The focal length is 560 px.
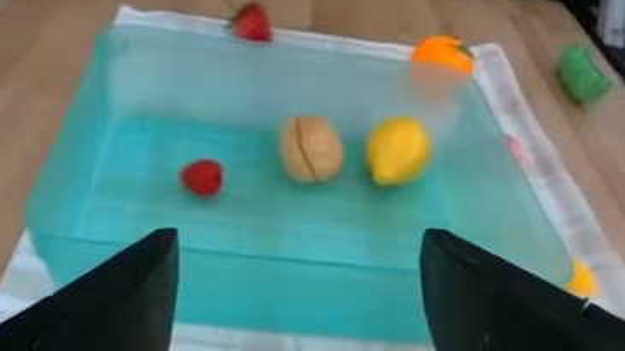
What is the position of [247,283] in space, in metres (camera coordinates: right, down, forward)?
(-0.030, 0.049, 0.253)

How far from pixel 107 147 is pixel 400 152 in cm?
19.4

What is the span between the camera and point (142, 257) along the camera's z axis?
0.089 metres

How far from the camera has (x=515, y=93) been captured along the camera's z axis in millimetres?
514

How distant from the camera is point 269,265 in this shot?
0.797 ft

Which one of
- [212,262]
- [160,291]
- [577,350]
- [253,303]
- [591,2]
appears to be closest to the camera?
[577,350]

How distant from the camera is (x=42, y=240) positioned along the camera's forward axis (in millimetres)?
224

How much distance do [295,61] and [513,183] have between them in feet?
0.525

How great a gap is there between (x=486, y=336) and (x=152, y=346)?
5.0 centimetres

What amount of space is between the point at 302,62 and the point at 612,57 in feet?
1.409

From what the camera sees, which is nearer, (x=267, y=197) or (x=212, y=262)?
(x=212, y=262)

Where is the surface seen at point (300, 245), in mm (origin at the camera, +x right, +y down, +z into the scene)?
(-8, 42, 340)

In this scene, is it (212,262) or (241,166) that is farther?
(241,166)

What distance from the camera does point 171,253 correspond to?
0.314 feet

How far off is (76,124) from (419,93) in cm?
23.7

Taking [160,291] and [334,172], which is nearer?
[160,291]

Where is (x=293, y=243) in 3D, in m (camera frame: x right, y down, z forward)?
(-0.013, 0.041, 0.340)

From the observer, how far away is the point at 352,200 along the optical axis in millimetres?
379

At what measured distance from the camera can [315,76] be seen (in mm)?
394

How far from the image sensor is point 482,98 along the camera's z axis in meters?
0.378

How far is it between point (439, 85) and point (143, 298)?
0.350 m

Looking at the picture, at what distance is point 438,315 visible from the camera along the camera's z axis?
100mm

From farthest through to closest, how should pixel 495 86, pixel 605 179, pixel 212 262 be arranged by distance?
pixel 495 86 → pixel 605 179 → pixel 212 262
